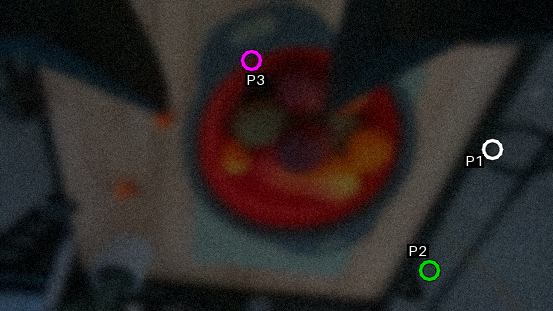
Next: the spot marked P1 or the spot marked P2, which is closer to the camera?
spot marked P1
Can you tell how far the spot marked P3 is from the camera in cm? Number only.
20.3
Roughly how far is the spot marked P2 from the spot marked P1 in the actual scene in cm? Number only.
98.0
